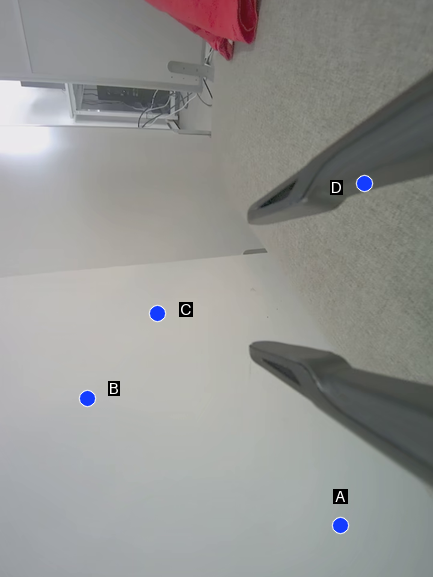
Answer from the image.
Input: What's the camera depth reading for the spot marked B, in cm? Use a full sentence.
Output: The camera sees the spot marked B at a depth of 32.4 centimeters.
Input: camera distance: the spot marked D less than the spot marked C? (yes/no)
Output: yes
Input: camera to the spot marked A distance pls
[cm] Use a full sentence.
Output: The camera is separated from the spot marked A by 27.2 centimeters.
